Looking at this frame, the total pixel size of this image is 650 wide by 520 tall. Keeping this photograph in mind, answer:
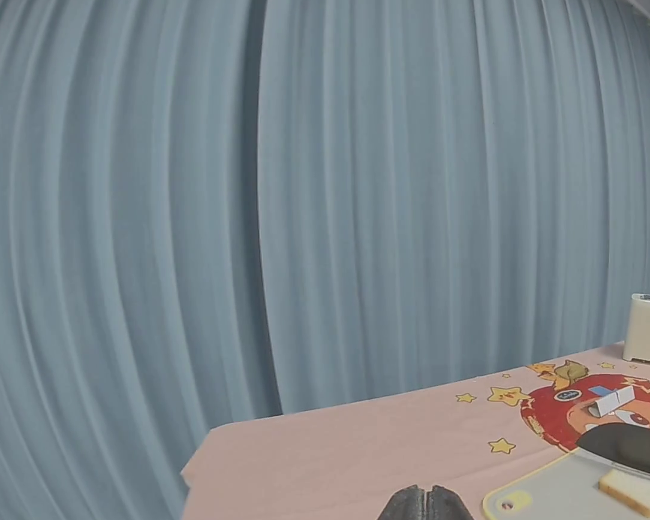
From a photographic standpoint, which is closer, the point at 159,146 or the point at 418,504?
the point at 418,504

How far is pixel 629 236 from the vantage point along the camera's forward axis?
120.4 centimetres

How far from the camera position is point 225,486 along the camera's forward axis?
0.34 m

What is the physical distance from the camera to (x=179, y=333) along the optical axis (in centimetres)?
94.7

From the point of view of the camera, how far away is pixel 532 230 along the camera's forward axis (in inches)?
43.13

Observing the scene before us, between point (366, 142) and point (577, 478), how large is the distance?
3.460 ft

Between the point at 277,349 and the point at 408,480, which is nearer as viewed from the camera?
the point at 408,480

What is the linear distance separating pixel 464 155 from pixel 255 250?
79.5cm

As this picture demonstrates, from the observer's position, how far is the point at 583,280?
116.7 centimetres

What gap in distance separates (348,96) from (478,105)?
494mm

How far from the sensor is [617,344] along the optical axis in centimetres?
59.8

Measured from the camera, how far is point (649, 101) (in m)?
1.22

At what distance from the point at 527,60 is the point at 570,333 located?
1288mm

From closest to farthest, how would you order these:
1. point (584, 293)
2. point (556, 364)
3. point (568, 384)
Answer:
point (568, 384) → point (556, 364) → point (584, 293)

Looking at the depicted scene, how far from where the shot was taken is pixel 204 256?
38.01 inches

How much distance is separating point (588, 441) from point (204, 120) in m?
1.20

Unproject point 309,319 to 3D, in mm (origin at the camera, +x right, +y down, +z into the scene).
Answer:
(-55, 189, 1016)

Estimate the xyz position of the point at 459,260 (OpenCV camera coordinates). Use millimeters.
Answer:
(478, -10, 1072)

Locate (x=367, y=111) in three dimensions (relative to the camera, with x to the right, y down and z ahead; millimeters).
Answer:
(120, -501, 1036)

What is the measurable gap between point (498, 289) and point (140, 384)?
1344 mm

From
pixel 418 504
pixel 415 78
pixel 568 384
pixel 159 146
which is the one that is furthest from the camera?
pixel 415 78

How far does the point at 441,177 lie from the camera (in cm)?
105.2

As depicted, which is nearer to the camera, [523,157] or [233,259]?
[233,259]
